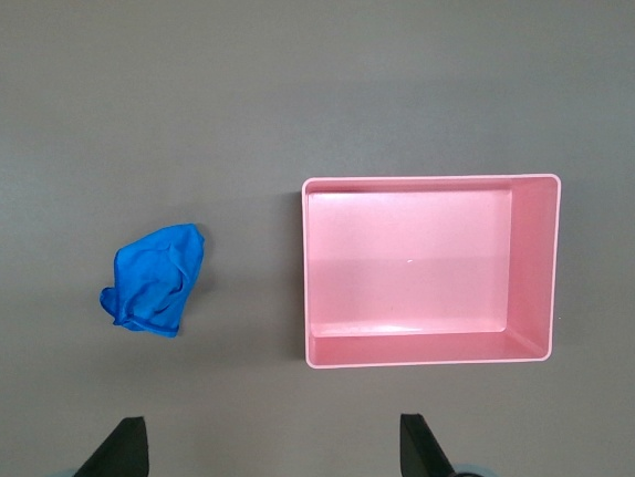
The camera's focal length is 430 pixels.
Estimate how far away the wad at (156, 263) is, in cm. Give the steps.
True span ≈ 15.1 cm
Edges: (132, 329), (170, 225)
Span in pixels = √((170 − 132)² + (329 − 225)²) = 111 px
Distance from the camera = focal length × true span / span in pixels = 430 × 15.1 / 111 = 58.5 cm
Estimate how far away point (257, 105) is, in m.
0.60
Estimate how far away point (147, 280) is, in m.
0.58
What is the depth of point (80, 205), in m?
0.61
